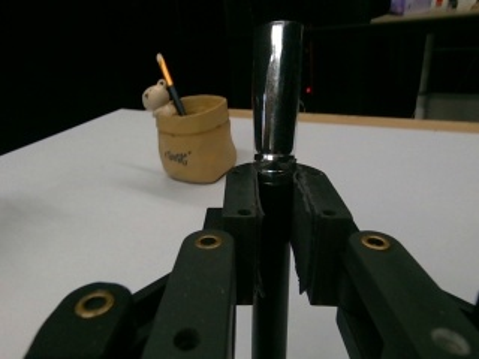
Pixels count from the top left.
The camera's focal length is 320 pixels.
What is the depth value of the cup? Tell me briefly. Estimated at 12.5 inches.
What's the minimum gripper opening that fits around the cup? Tell me briefly. I'd estimate 3.0 inches.
Camera-to-brush handle range? Tell me briefly. Roughly 13.5 inches.
What is the true 3D distance from the brush handle seen at (x=175, y=97) to the cup seen at (x=196, y=138)? Tell me briefly. approx 2.3 inches
